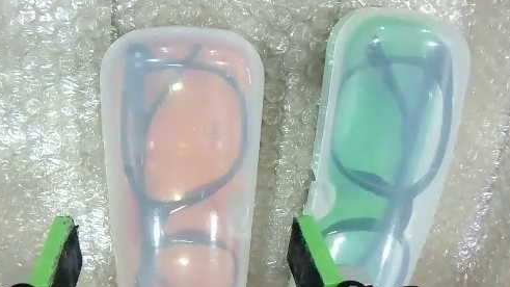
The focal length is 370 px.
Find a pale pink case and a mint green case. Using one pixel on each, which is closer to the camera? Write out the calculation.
Pale pink case: at (180, 187), depth: about 16.0 cm
Mint green case: at (393, 134), depth: about 13.7 cm
Compare the depths: 13.7 < 16.0
Closer: mint green case
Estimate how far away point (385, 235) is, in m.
0.149
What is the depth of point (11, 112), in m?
0.155
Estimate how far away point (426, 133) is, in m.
0.135
